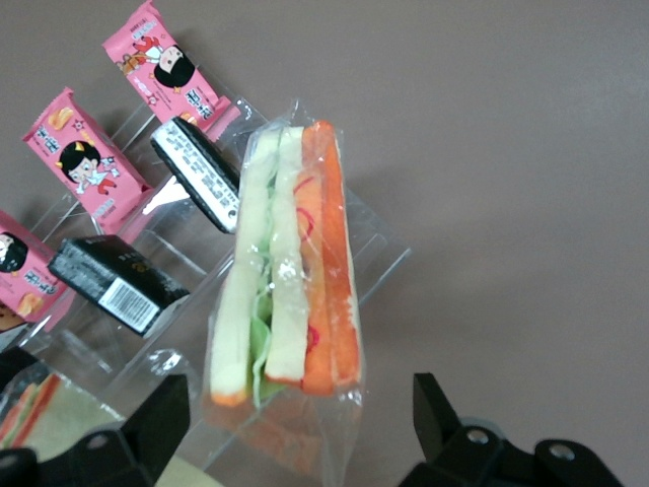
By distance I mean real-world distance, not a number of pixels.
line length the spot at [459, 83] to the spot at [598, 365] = 31.1 centimetres
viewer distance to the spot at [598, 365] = 38.6 centimetres
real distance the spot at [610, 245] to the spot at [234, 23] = 42.3 centimetres
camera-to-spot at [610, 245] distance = 37.9 centimetres
